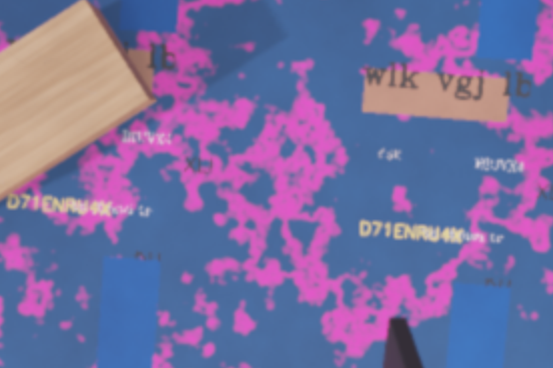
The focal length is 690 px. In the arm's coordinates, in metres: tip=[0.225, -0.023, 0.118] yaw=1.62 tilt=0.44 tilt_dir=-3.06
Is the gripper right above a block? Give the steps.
Block: pixel (9, 121)
Spot straight below the gripper: (217, 214)
Gap right in the picture ≈ -0.082 m
Gap up in the picture ≈ 0.044 m
Picture right, in the arm's axes = (cos(yaw), sin(yaw)) = (cos(1.62), sin(1.62)) = (-0.049, 0.999)
Picture up, in the arm's axes = (-sin(yaw), cos(yaw)) = (-0.999, -0.049)
Move = gap right × picture right + gap up × picture up = -0.082 × (-0.049, 0.999) + 0.044 × (-0.999, -0.049) = (-0.040, -0.084) m
New position = tip + move = (0.225, -0.023) + (-0.040, -0.084) = (0.185, -0.107) m
Length of the move = √((-0.040)² + (-0.084)²) = 0.093 m
Lined up (within 0.02 m)? 0.093 ≥ 0.02, so no
